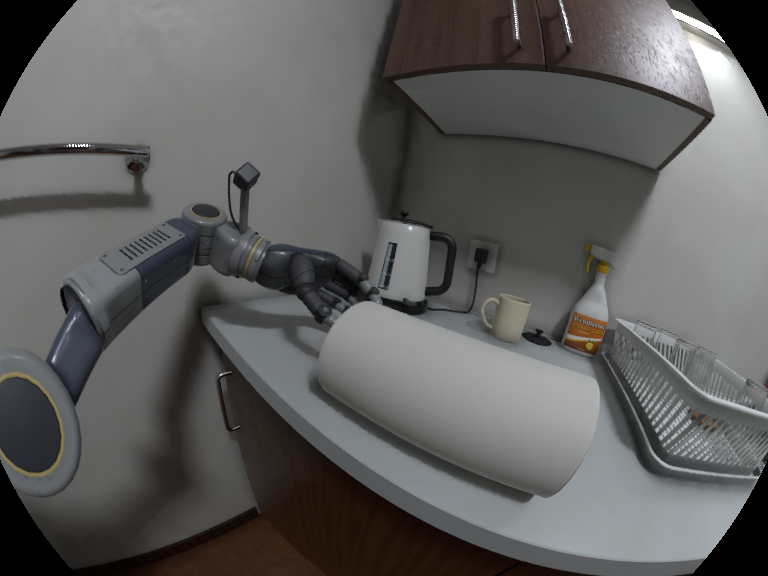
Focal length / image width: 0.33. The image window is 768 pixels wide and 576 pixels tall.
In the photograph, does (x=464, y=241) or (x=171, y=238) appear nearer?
(x=171, y=238)

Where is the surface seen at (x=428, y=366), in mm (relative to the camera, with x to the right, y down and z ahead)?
(33, 57, 178)

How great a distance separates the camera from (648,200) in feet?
1.229

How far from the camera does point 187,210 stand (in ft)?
0.778

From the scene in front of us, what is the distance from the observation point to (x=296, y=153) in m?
0.482

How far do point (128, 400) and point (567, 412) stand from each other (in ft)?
2.146

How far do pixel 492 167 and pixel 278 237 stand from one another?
60.5cm

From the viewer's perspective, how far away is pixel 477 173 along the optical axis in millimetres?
658

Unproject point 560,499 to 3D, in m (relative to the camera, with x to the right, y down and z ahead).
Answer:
(0.157, 0.188, 0.129)

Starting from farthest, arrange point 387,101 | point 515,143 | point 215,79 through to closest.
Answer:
point 387,101, point 515,143, point 215,79

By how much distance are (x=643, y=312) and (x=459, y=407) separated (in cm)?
68.3

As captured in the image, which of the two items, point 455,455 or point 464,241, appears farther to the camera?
point 464,241

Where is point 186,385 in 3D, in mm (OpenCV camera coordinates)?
(-417, 206, 393)

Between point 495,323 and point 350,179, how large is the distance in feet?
1.697

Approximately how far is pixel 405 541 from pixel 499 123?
2.824 feet

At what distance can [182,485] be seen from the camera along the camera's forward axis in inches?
14.59

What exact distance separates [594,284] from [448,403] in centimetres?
56.3

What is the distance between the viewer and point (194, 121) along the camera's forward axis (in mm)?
283

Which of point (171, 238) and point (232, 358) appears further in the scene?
point (232, 358)

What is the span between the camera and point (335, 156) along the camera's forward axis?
0.572m

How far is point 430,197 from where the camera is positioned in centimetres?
75.3

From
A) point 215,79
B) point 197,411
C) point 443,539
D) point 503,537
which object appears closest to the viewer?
point 503,537

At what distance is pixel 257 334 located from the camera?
360 millimetres
